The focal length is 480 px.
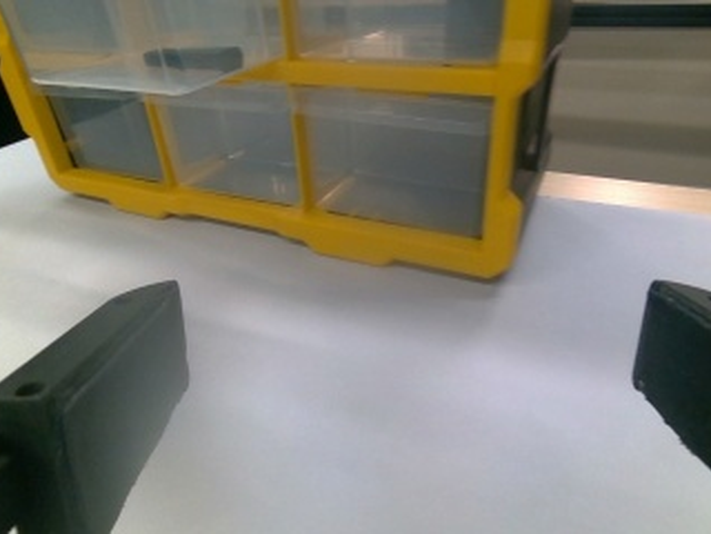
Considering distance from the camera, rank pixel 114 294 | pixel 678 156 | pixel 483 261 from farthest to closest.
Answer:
pixel 678 156 > pixel 114 294 > pixel 483 261

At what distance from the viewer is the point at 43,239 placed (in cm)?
36.7

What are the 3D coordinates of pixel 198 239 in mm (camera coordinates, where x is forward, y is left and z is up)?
(351, 113, 20)

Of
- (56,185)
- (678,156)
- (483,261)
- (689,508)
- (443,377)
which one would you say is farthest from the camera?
(678,156)

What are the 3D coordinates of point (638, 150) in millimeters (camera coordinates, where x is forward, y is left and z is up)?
(1410, -844, 347)

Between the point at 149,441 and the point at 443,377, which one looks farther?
the point at 443,377

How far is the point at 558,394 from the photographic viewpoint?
0.211 m

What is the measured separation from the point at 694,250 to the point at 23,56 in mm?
491

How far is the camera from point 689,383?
78mm

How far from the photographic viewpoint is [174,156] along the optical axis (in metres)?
0.360

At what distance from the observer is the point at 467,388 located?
21.8 cm

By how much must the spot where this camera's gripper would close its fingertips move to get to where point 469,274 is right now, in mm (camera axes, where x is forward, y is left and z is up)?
(166, -55, 2)

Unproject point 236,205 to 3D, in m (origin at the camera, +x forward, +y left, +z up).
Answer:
(0.343, 0.084, 0.043)

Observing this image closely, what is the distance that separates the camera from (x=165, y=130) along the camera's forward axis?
1.145ft

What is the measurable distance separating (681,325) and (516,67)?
0.171 m

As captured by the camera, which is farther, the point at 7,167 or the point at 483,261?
the point at 7,167

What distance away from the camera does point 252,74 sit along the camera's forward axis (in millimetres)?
280

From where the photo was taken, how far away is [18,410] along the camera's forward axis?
0.058 m

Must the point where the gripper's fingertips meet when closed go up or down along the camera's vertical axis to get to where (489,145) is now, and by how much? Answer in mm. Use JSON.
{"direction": "up", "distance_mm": 68}

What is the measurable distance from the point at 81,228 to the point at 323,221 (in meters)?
0.203

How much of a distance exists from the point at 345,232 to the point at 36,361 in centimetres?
24.2

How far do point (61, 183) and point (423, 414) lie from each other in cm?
37.8

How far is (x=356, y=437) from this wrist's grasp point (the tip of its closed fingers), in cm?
11.0

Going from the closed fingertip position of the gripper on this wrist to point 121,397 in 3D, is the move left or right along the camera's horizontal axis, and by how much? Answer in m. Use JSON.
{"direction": "left", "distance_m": 0.046}

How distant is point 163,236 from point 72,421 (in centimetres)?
31.7

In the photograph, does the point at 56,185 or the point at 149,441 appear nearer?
the point at 149,441

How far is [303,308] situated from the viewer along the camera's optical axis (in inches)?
10.87
